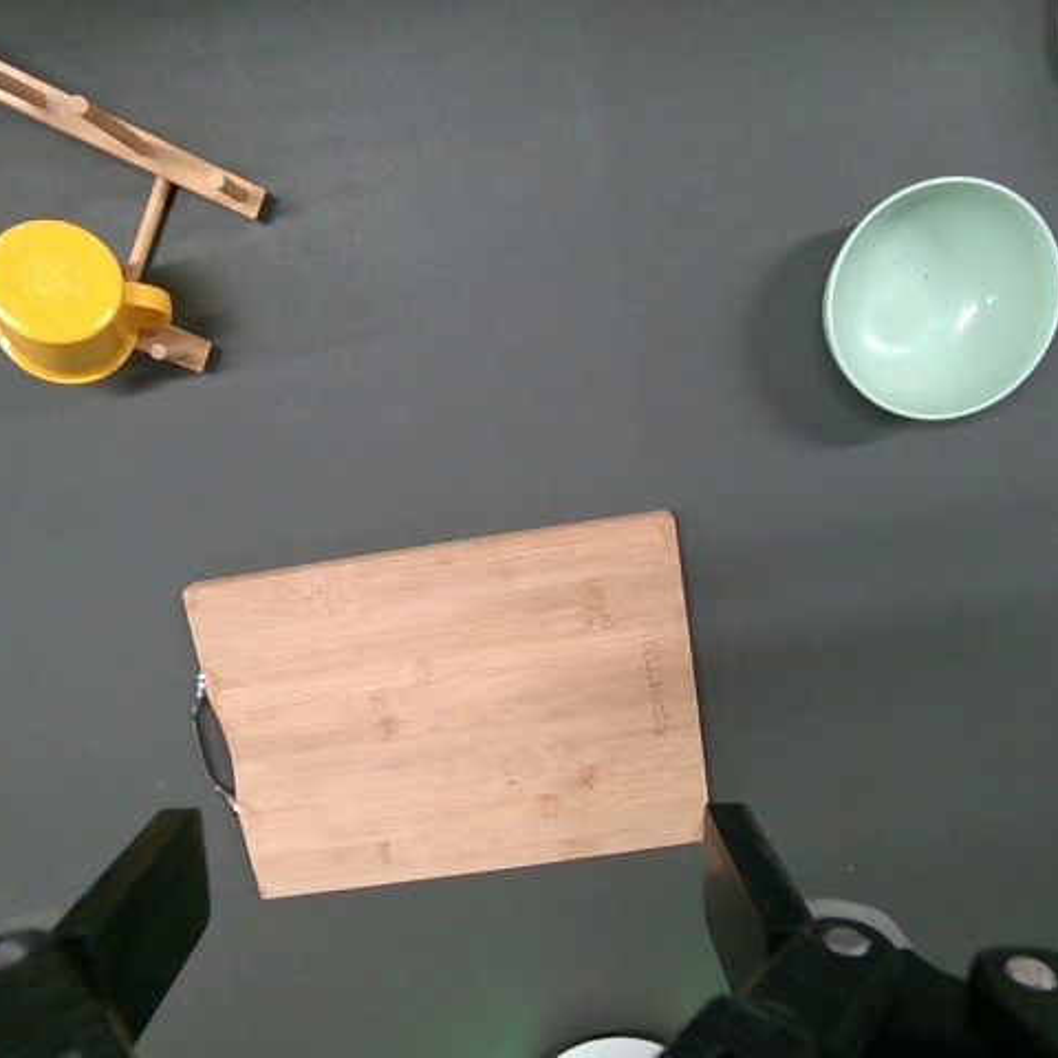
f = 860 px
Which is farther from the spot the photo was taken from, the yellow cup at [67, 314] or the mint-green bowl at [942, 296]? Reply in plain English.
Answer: Between the yellow cup at [67, 314] and the mint-green bowl at [942, 296], the more distant from the lens is the mint-green bowl.
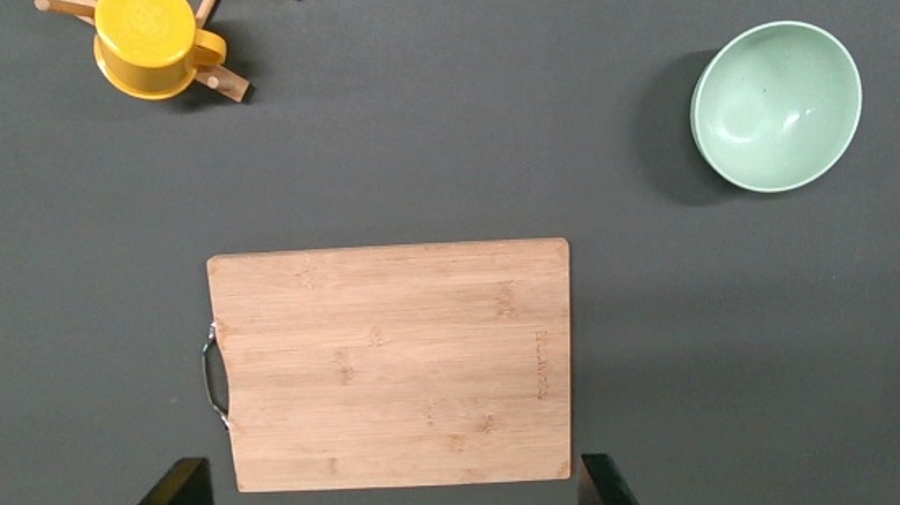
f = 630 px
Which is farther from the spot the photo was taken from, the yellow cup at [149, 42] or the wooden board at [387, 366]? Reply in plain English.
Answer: Between the yellow cup at [149, 42] and the wooden board at [387, 366], the more distant from the lens is the wooden board.
